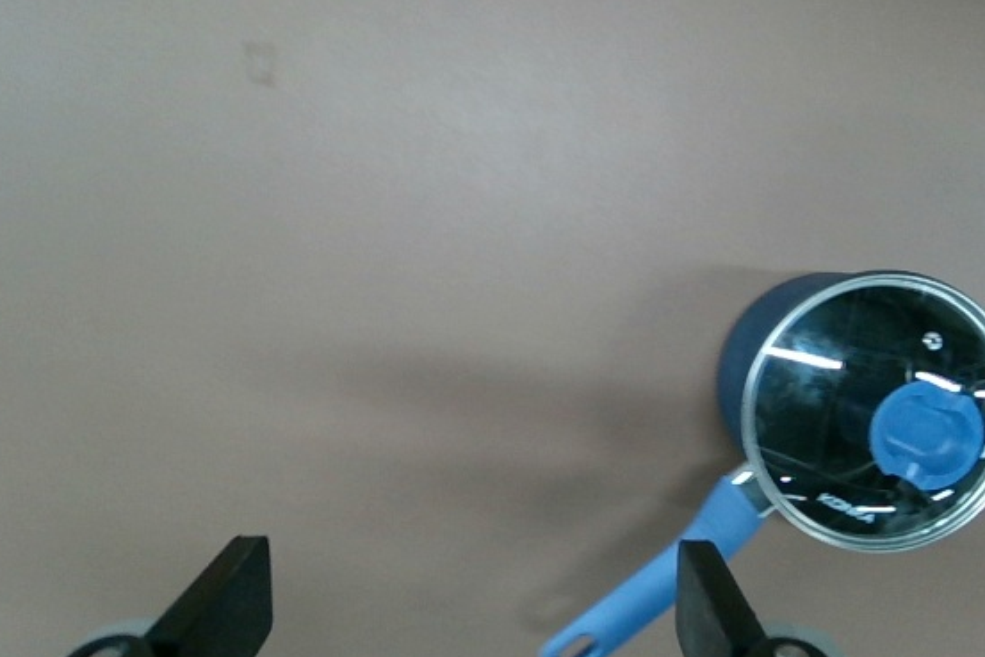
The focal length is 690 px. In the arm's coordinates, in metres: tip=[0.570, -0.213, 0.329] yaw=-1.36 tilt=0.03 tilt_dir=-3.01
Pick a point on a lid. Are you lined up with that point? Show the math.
Lid: at (884, 406)
Spot straight below the gripper: (507, 325)
Error right in the image: about 0.201 m
Error up in the image: about -0.026 m
Image right, in the arm's axes = (cos(yaw), sin(yaw)) = (cos(-1.36), sin(-1.36)) = (0.209, -0.978)
Image up, in the arm's axes = (-sin(yaw), cos(yaw)) = (0.978, 0.209)
Move = error right * image right + error up * image up = 0.201 * (0.209, -0.978) + (-0.026) * (0.978, 0.209) = (0.017, -0.202) m
Target = tip + move = (0.570, -0.213) + (0.017, -0.202) = (0.587, -0.415) m
Length of the move = sqrt(0.017^2 + (-0.202)^2) = 0.203 m
Lined up (within 0.02 m)? 0.203 >= 0.02, so no
